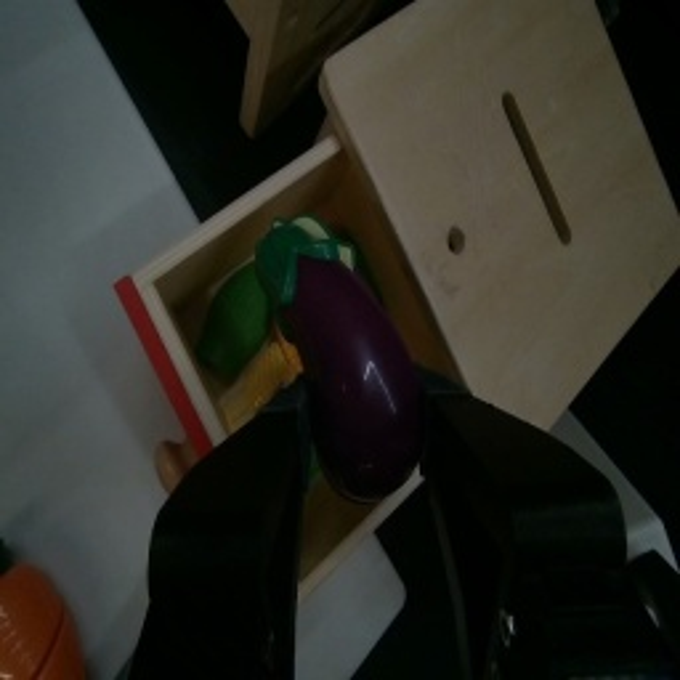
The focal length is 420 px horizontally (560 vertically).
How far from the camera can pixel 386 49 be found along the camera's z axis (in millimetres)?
174

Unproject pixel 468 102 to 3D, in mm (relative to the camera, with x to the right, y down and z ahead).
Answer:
(57, -79, 185)

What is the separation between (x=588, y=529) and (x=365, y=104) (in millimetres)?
144

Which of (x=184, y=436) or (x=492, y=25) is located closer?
(x=492, y=25)

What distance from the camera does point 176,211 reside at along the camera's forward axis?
9.38 inches

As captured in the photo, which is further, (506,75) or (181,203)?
(181,203)

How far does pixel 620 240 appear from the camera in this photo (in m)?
0.210

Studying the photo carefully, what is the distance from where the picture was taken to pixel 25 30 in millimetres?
223

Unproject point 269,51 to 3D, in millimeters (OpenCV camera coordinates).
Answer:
(-34, -99, 191)

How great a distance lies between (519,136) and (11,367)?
26.2 cm

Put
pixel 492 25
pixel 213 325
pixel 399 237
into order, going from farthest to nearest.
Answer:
pixel 213 325 > pixel 492 25 > pixel 399 237

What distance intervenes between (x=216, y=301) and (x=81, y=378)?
7.5cm

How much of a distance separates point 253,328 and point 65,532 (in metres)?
0.121

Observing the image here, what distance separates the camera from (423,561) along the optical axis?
0.888 feet

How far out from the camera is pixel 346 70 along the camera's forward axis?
167mm

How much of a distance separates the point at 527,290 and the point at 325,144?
0.334 ft

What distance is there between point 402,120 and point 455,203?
3.4 cm

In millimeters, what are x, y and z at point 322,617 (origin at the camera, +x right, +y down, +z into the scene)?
(-11, 123, 244)

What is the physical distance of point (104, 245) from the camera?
0.225 meters

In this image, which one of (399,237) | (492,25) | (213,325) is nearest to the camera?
(399,237)

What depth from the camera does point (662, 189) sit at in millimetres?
225

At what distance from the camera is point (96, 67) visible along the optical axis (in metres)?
0.232

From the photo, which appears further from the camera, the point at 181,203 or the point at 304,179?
the point at 181,203
